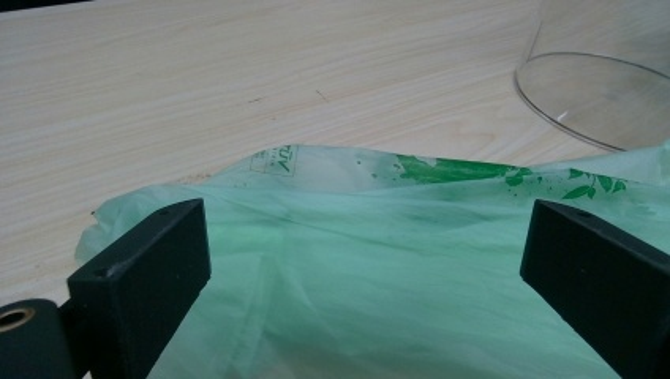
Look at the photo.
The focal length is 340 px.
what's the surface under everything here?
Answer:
It's a pale tabletop with a light wood-grain look.
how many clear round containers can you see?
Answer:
There is one, partly in view at the top right.
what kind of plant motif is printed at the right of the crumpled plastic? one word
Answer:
Leaves
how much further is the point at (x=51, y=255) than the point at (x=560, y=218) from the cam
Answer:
0.075 metres.
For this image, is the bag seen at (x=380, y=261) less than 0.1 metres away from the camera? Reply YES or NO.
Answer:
NO.
